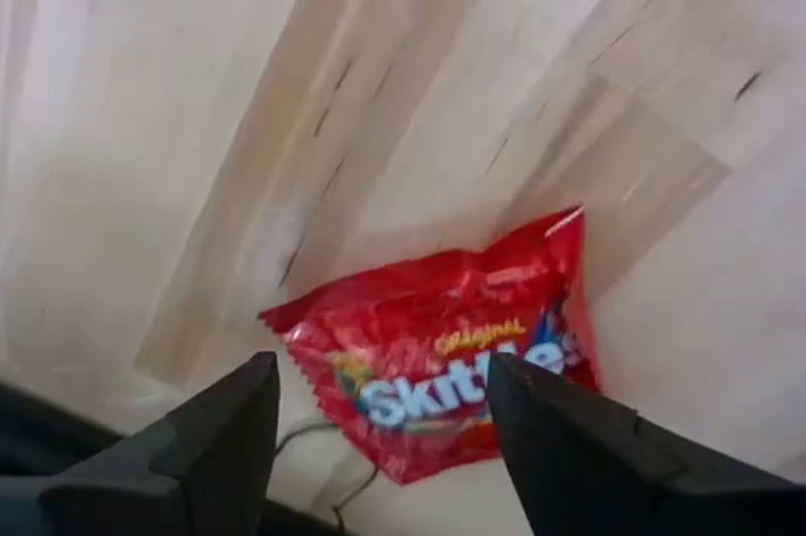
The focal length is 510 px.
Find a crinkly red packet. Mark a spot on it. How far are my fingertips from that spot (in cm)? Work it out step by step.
Where the fingertips would meet: at (386, 373), depth ≈ 11.0 cm
Crinkly red packet: at (451, 366), depth ≈ 12.4 cm
Forward = object depth − fingertip depth = 12.4 − 11.0 = 1.4 cm
Right of the fingertips ≈ 1.7 cm
Down from the fingertips ≈ 0.1 cm
Total distance = √(forward² + right² + down²) = √(1.4² + 1.7² + 0.1²) = 2.2 cm
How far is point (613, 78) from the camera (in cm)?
9.6
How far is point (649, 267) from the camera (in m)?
0.116
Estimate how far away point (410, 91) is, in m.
0.100
